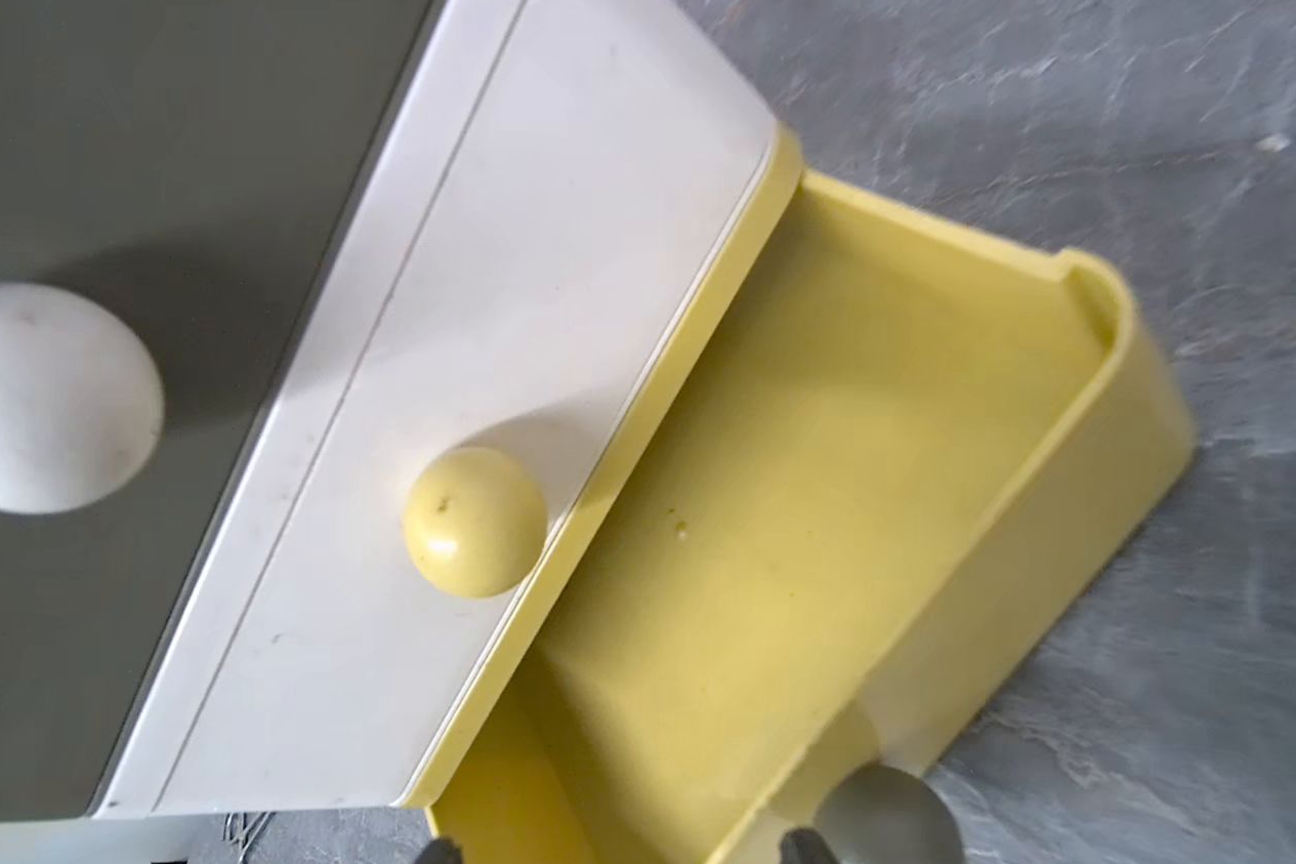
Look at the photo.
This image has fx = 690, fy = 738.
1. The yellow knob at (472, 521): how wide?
~2.6 centimetres
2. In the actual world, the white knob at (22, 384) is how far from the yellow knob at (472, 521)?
~6.4 centimetres
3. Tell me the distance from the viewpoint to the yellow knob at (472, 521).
~12.4 centimetres
